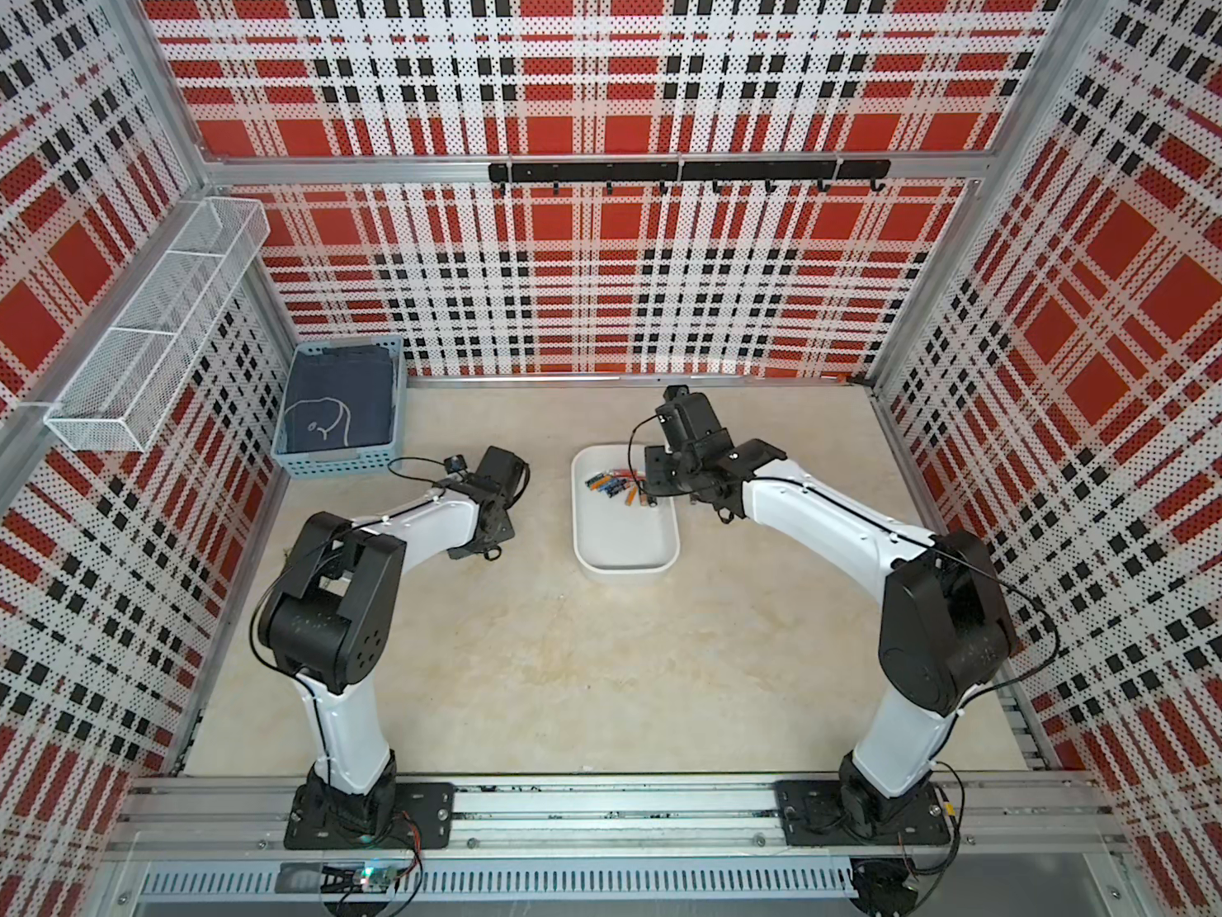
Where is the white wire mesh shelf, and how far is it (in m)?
(125, 389), 0.703 m
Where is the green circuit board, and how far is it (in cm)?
(377, 880), 69.9 cm
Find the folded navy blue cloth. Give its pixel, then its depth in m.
(337, 399), 1.095 m
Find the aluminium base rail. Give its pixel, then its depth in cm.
(700, 851), 73.3 cm
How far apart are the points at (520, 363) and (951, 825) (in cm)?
100.4
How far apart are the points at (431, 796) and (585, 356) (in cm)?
83.2
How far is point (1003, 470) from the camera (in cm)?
93.0
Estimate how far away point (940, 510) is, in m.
1.09
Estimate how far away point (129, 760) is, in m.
0.77
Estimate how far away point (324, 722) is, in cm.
56.1
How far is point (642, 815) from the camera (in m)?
0.76
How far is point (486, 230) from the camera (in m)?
1.02
